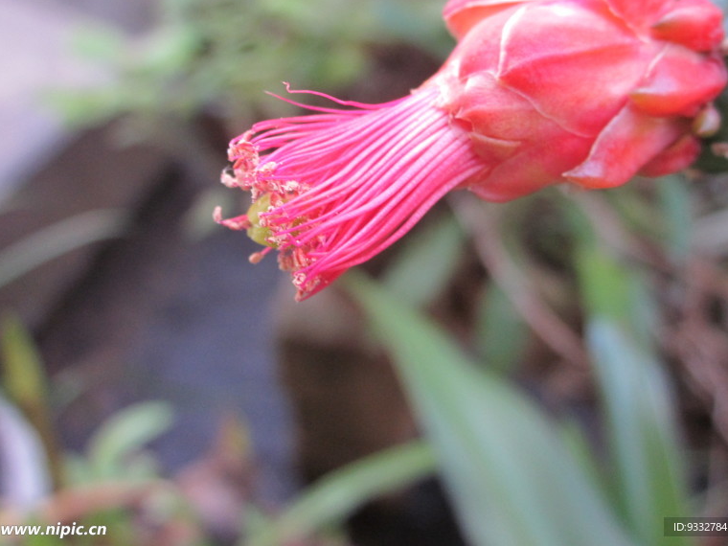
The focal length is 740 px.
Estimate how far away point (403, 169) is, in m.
0.074
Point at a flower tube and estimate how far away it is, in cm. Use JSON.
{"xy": [489, 119], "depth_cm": 7.0}
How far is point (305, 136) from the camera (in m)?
0.081
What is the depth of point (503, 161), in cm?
7.2
